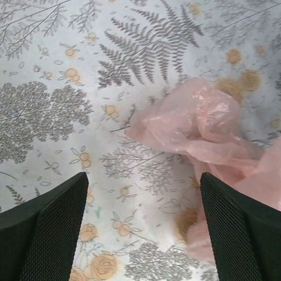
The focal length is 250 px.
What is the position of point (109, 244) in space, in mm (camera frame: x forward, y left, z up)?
(270, 33, -112)

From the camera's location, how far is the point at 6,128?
264 mm

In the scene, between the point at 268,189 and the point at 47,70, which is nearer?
the point at 268,189

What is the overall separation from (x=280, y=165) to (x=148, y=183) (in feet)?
0.45

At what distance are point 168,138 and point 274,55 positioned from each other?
225 mm

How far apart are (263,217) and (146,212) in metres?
0.21

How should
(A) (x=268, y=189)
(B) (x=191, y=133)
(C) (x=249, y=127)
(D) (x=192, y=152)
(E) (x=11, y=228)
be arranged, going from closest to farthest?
(E) (x=11, y=228), (A) (x=268, y=189), (D) (x=192, y=152), (B) (x=191, y=133), (C) (x=249, y=127)

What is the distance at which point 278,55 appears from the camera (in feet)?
1.14

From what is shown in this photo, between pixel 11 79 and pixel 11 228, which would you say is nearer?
pixel 11 228

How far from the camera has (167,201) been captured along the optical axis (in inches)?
11.37

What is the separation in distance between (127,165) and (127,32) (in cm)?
16.1

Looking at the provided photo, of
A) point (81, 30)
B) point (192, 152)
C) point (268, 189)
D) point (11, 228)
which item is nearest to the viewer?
point (11, 228)

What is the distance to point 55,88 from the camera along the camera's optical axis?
28.0 centimetres

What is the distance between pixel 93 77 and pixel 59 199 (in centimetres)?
21.1

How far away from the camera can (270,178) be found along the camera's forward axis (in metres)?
0.21

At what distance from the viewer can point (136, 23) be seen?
31.1cm

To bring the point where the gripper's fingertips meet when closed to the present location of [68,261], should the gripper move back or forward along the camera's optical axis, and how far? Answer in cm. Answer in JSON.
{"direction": "back", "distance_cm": 3.2}

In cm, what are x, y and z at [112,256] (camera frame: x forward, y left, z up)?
(26.9, 3.0, -12.4)

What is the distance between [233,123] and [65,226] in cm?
21.8

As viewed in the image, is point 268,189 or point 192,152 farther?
point 192,152

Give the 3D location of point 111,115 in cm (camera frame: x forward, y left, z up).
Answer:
(28.9, 3.3, 2.9)

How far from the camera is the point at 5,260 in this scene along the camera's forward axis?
6.5 cm

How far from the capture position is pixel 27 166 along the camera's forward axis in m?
0.26

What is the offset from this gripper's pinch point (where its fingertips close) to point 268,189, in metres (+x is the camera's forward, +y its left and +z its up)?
(0.056, -0.104, -0.021)

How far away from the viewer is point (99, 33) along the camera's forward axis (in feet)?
0.98

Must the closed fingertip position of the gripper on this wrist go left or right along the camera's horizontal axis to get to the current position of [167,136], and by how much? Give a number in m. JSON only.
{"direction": "right", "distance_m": 0.024}

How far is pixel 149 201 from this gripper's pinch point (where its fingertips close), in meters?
0.14
